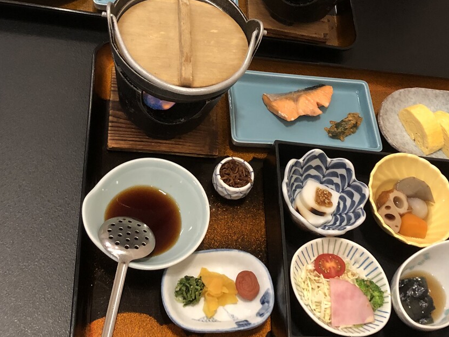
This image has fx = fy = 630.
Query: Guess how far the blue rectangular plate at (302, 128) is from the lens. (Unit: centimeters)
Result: About 74.7 centimeters.
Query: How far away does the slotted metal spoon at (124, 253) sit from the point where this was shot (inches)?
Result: Close to 23.5 inches.
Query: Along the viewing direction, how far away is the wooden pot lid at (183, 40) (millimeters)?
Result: It's roughly 624 millimeters from the lens.
